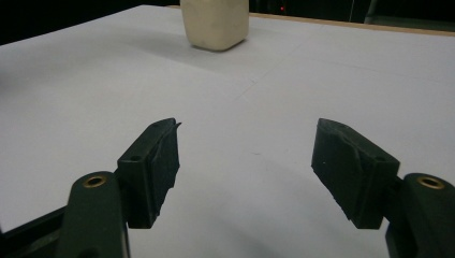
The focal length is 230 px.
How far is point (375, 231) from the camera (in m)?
0.130
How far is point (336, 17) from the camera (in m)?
1.505
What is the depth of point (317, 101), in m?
0.229
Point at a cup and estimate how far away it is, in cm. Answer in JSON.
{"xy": [215, 22], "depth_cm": 31.1}
